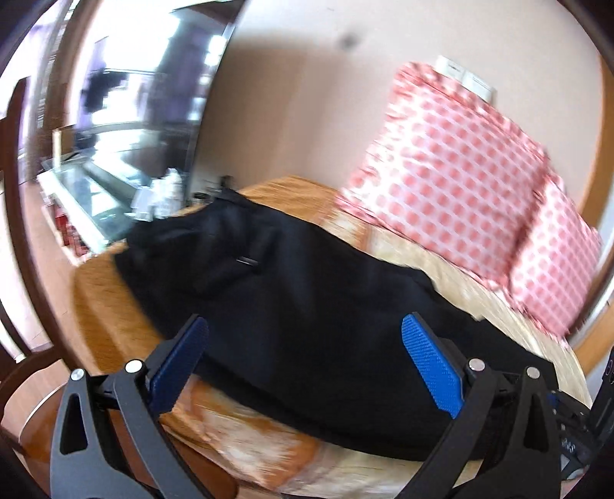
From the spot at [457, 333], how far is the spot at [312, 271]? Give it in cm.
19.8 centimeters
How far away does the spot at [328, 393] sit from the point where this was shot? Give it in cm.
13.9 centimeters
camera to the spot at [312, 271] distance pls
Give it in cm.
22.9 centimeters
Can you tell how far the spot at [475, 118] is from the camera? Give it in cm.
39.9 centimeters
